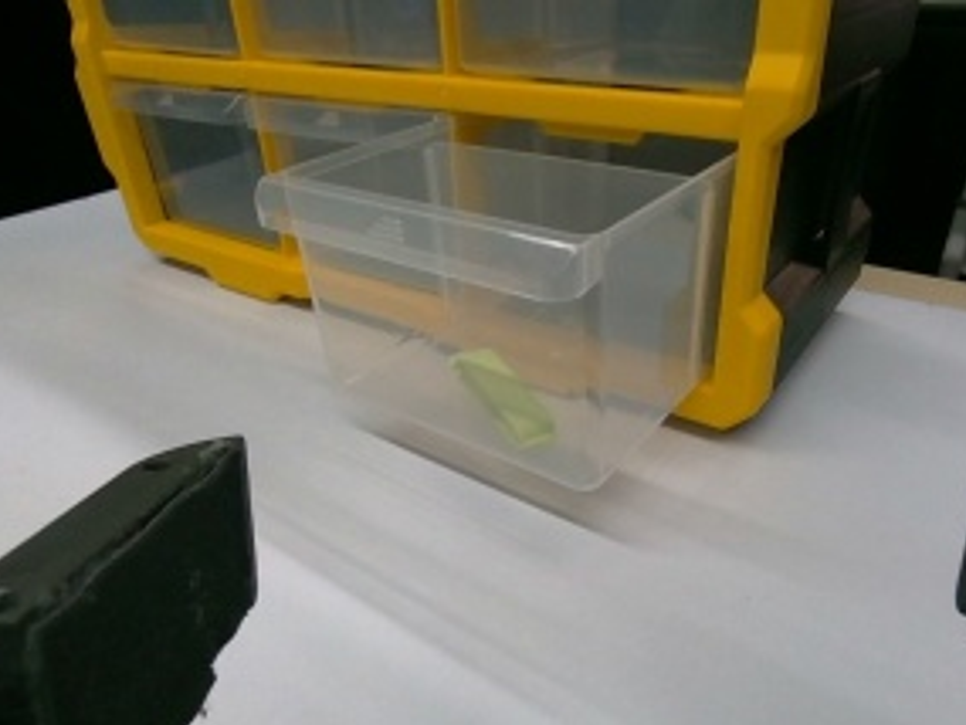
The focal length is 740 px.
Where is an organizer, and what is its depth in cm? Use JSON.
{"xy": [672, 93], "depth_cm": 23.4}
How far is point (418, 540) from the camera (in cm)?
23.6
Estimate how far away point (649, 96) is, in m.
0.235
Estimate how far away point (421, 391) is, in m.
0.239
